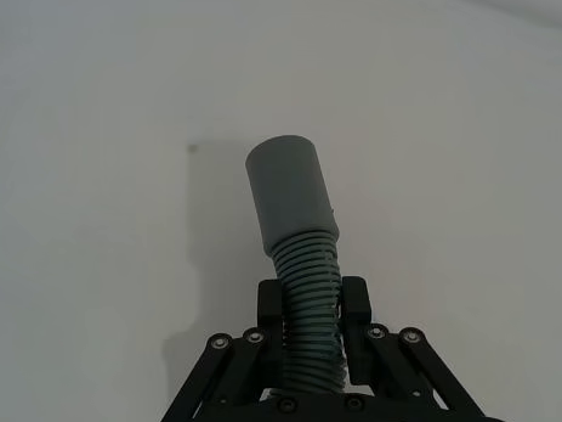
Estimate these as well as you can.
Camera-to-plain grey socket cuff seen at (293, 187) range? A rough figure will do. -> 170 mm.
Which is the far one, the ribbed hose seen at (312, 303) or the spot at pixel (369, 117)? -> The spot at pixel (369, 117).
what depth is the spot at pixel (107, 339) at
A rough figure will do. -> 184 mm.
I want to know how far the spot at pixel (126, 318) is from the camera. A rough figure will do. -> 187 mm.
